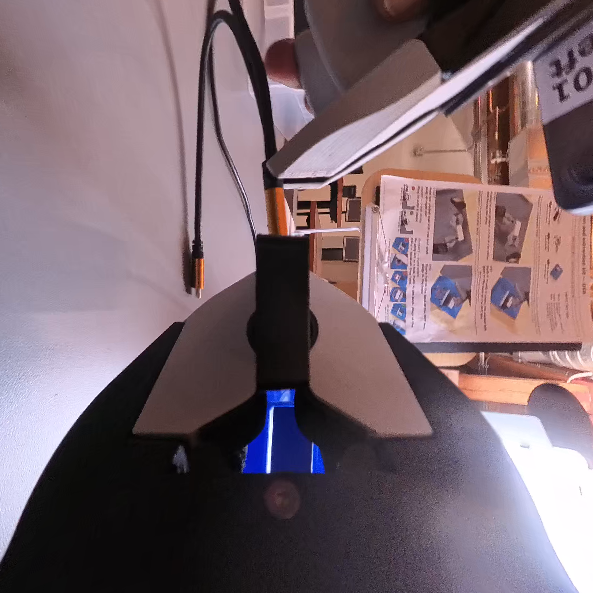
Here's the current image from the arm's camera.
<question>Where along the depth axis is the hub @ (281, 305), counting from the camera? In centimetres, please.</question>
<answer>7.0 cm.</answer>
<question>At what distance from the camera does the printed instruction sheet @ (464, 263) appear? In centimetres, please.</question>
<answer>54.3 cm.</answer>
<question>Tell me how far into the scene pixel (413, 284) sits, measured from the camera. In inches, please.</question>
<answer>20.7 in.</answer>
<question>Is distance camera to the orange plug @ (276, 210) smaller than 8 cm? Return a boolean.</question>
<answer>False</answer>
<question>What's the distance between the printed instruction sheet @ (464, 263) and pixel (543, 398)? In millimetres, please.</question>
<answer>1470 mm.</answer>
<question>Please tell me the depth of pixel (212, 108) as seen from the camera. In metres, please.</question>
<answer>0.224 m.</answer>
